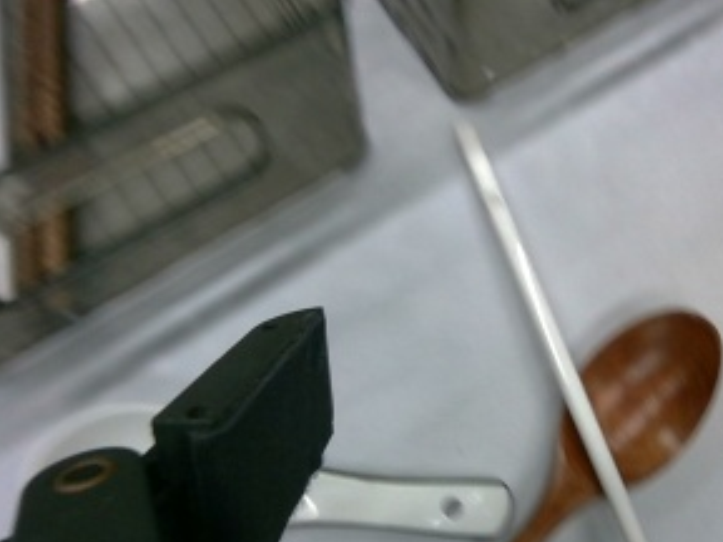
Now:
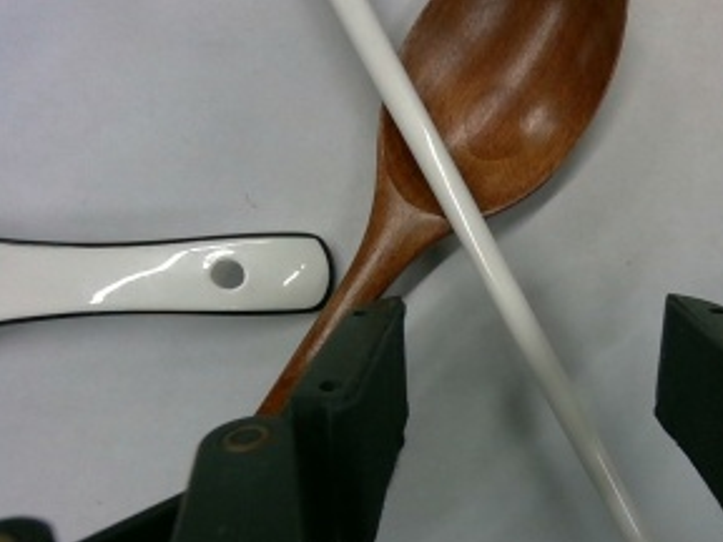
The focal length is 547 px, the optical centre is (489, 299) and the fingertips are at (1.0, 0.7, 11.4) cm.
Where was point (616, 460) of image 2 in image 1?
out of view
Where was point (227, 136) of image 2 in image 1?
[455, 407]
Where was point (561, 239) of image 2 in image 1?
[666, 504]
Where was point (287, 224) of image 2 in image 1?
[489, 473]
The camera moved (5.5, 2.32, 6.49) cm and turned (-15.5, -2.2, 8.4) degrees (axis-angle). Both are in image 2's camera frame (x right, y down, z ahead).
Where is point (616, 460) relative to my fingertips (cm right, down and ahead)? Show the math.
Match in image 1: out of view, so can't triangulate
Depth by eye ≈ 12.7 cm
Right of the camera = (x - centre x) * depth / focal length = (616 - 489) * 12.7 / 547 = 2.9 cm
Down from the camera = (y - centre y) * depth / focal length = (460 - 299) * 12.7 / 547 = 3.7 cm
Offset = (right, down, depth) - fingertips = (2.9, 3.7, 12.7) - (1.0, 0.7, 11.4) = (1.9, 3.0, 1.3) cm
Between the fingers? no
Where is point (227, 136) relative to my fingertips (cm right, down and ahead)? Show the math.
Match in image 1: (455, 407)
Lens distortion: small
Without the rotation = (455, 407) rotated by (15.5, 2.2, -8.4) degrees = (482, 260)
Disparity in x = 482 - 227 = 255 px
Pixels from centre = 482 - 489 = -7 px
Depth = (focal length * move right - pixels from centre * move ahead) / disparity = (547 * 5.5 - (-7) * 6.49) / 255 = (3008.5 - (-45.43)) / 255 = 3053.93 / 255 = 12.0 cm
Right of the camera = (x - centre x) * depth / focal length = (227 - 489) * 12.0 / 547 = -5.7 cm
Down from the camera = (y - centre y) * depth / focal length = (136 - 299) * 12.0 / 547 = -3.6 cm
Offset = (right, down, depth) - fingertips = (-5.7, -3.6, 12.0) - (1.0, 0.7, 11.4) = (-6.7, -4.3, 0.6) cm
Between the fingers? no
